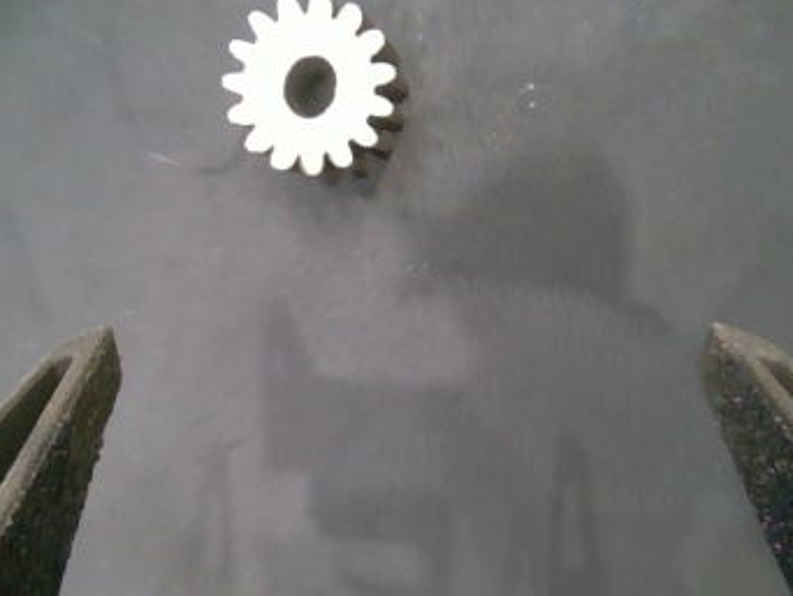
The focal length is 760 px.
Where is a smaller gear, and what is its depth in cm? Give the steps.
Location: (321, 84)
Edges: (223, 83), (404, 83)
Size in the image = 404 - 223 = 181 px
Real size ≈ 4.4 cm
Depth = focal length * real size / size in the image = 760 * 4.4 / 181 = 18.5 cm
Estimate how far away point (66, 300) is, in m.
0.237
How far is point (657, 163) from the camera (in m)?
0.191
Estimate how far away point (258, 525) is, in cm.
24.1
